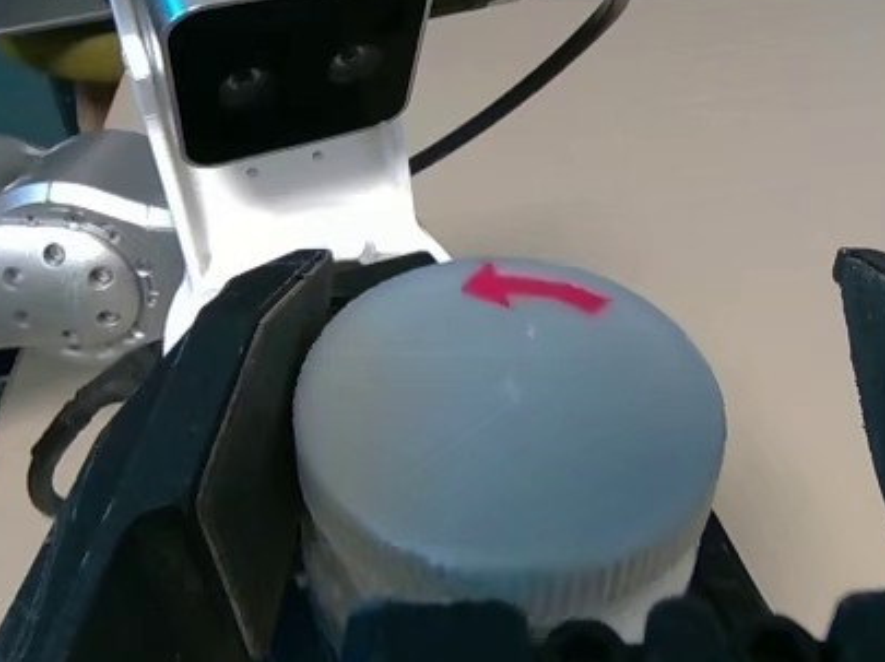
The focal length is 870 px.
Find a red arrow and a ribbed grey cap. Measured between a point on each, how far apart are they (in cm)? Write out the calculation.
Red arrow: pixel (490, 285), depth ≈ 11.5 cm
Ribbed grey cap: pixel (510, 427), depth ≈ 9.5 cm
Gap in the image plane ≈ 1.5 cm
Depth gap = 11.5 − 9.5 = 2.0 cm
Straight-line distance = √(gap in the image plane² + depth gap²) = √(1.5² + 2.0²) = 2.5 cm
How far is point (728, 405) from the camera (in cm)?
34.8
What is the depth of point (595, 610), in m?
0.093
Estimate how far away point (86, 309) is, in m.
0.236
